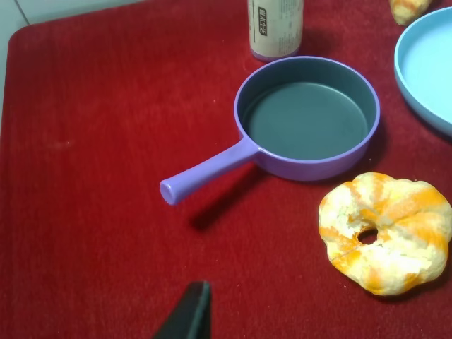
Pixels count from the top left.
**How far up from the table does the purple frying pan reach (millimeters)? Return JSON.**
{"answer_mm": 58}

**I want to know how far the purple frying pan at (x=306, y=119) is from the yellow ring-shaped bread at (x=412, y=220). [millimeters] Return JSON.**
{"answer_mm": 163}

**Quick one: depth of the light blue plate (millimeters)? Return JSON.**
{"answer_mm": 495}

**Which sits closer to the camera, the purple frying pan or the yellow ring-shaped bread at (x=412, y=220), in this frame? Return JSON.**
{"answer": "yellow ring-shaped bread"}

